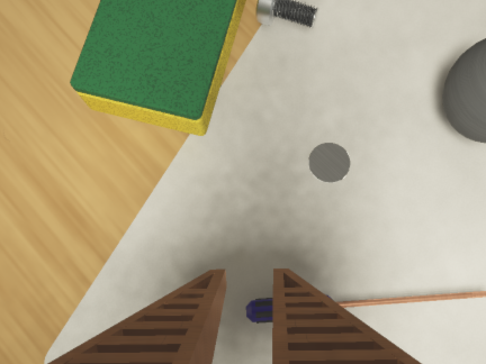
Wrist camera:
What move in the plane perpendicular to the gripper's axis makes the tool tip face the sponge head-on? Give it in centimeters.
Left by 5.2 cm / up by 8.8 cm.
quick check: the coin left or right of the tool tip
Right.
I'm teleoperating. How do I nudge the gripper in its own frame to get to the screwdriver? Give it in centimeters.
Right by 0.3 cm / down by 4.7 cm / forward by 6.6 cm.
